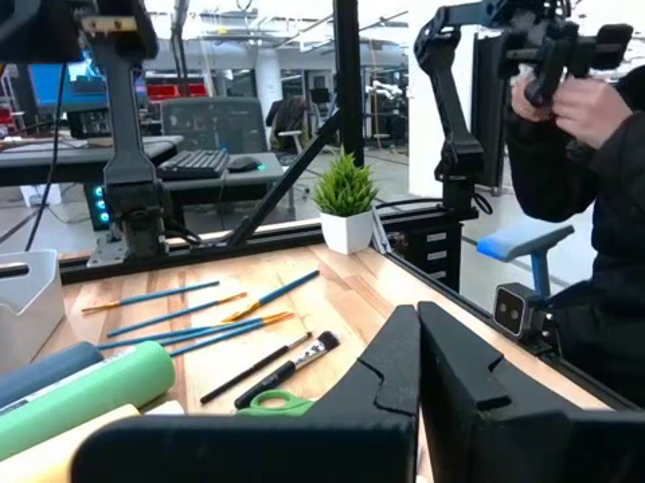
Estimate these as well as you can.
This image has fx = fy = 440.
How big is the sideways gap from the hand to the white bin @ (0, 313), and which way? left: 0.345 metres
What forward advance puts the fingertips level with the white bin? 0.244 metres
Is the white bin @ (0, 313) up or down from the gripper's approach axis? down
